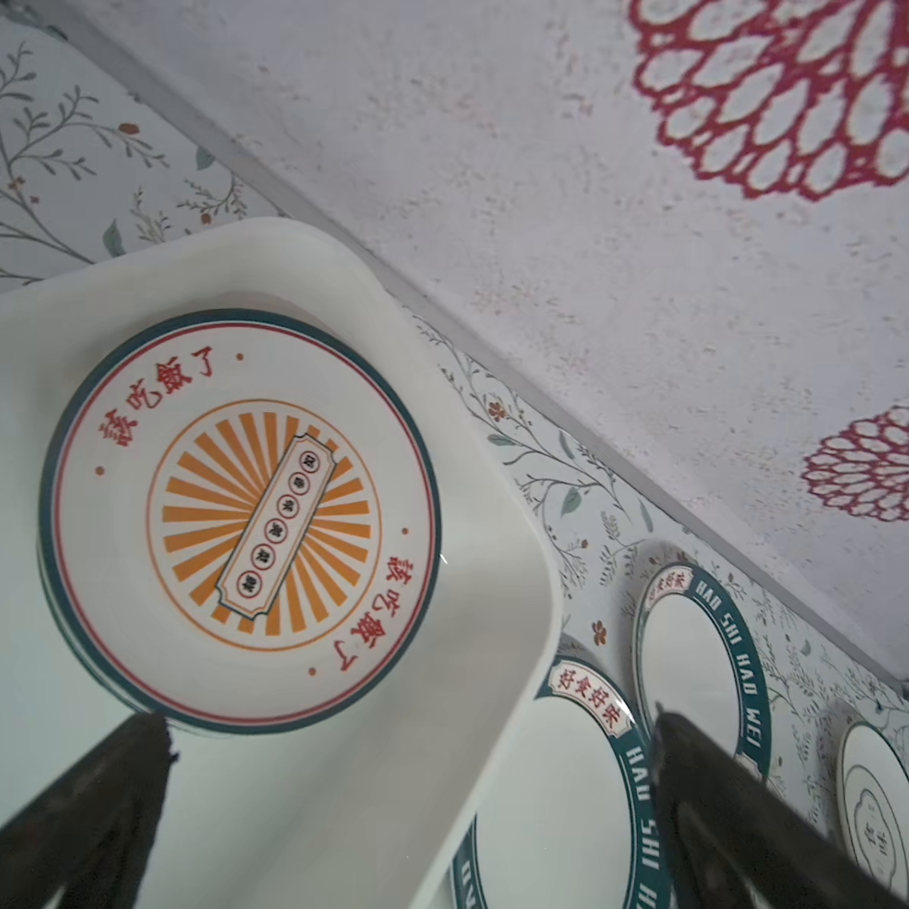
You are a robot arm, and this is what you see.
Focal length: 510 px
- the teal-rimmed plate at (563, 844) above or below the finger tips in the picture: below
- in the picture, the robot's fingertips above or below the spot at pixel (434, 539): below
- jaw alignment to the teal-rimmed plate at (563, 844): 0.098 meters right, 0.251 meters down
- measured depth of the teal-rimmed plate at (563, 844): 0.308 meters
